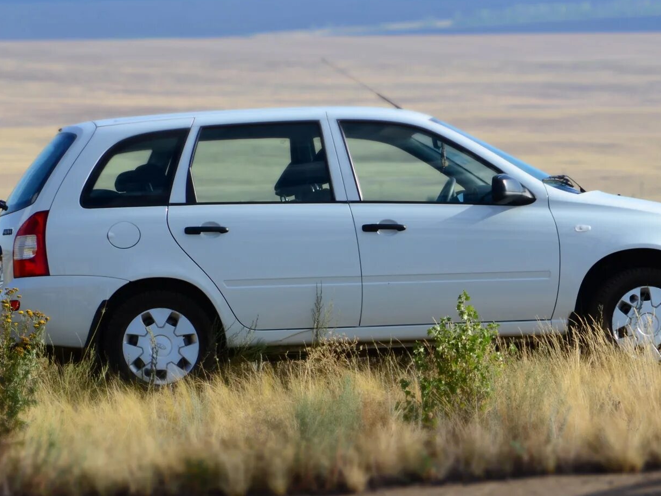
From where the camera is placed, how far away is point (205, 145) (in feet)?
46.2

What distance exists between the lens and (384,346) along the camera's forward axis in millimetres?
14249

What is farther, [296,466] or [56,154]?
[56,154]

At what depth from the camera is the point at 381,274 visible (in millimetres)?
13904

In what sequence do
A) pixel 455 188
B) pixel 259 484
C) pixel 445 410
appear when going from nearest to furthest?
1. pixel 259 484
2. pixel 445 410
3. pixel 455 188

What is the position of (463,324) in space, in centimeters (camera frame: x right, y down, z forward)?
(65, 38, 1266)

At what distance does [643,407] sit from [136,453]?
2715 millimetres

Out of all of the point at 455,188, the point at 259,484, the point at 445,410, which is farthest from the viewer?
the point at 455,188

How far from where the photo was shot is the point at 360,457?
10.7 metres

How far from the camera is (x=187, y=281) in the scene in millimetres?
13764

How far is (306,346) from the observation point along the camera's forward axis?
14.1m

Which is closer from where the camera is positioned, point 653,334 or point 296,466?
point 296,466

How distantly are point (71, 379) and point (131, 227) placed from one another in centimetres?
96

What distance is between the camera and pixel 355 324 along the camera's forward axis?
14028 millimetres

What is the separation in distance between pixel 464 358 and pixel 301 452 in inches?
81.4

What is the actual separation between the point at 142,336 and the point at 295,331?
2.73 feet

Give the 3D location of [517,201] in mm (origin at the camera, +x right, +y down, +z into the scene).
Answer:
(1019, -251, 14079)

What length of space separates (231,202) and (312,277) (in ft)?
1.99

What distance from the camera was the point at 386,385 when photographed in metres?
14.1

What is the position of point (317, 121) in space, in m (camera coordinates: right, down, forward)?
(-0.07, -0.70, 14.33)

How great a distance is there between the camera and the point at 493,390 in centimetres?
1266

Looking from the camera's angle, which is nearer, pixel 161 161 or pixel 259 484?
pixel 259 484

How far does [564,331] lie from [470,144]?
1171 mm
